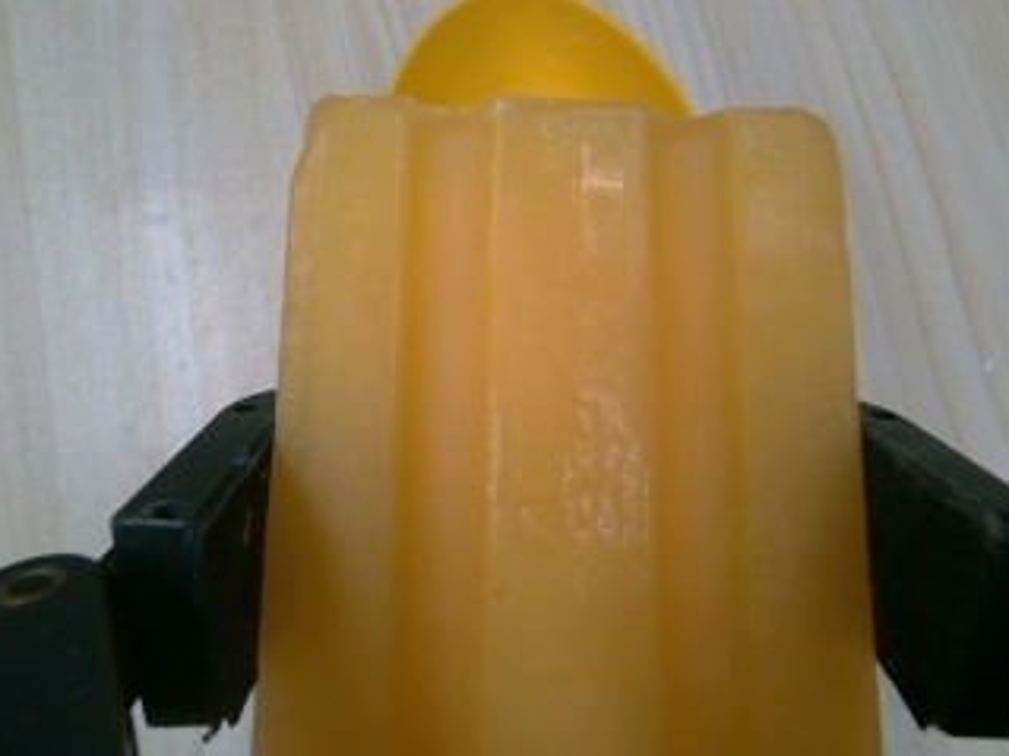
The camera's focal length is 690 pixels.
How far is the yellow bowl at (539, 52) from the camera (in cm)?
15.0
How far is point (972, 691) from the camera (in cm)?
6.6
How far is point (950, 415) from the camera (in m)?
0.195
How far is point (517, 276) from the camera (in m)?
0.078
